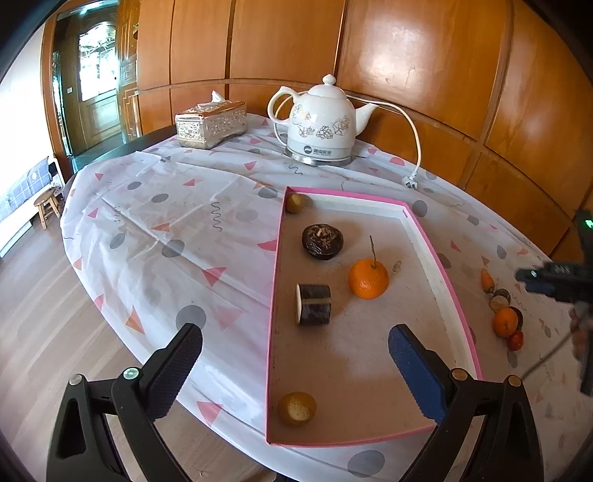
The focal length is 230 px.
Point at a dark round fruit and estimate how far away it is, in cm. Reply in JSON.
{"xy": [322, 240], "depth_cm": 24.5}
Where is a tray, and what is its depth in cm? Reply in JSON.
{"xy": [340, 362], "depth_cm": 17.6}
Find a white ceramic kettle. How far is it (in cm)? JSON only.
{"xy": [324, 124], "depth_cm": 38.6}
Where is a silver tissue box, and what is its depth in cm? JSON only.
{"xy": [202, 126], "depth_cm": 43.6}
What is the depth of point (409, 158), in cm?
47.8
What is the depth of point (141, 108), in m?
0.859
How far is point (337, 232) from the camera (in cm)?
25.5
